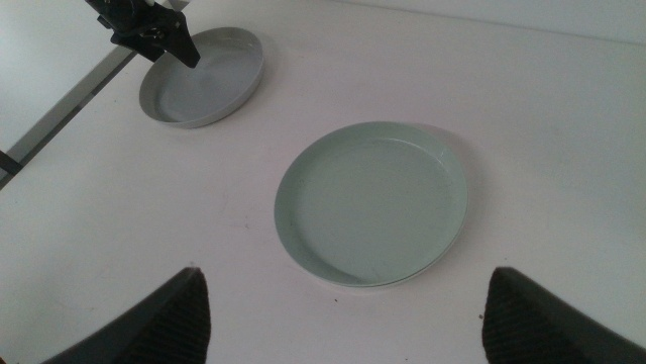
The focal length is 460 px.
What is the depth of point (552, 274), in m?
0.38
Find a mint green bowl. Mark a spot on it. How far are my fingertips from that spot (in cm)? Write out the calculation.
Where the fingertips would meet: pixel (348, 302), depth ≈ 11.9 cm
Mint green bowl: pixel (370, 207), depth ≈ 44.7 cm
Forward = object depth - fingertip depth = 44.7 - 11.9 = 32.8 cm
Right of the fingertips ≈ 4.0 cm
Down from the fingertips ≈ -0.5 cm
Straight-line distance = √(forward² + right² + down²) = √(32.8² + 4.0² + (-0.5)²) = 33.0 cm
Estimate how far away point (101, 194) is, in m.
0.57
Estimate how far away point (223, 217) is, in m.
0.50
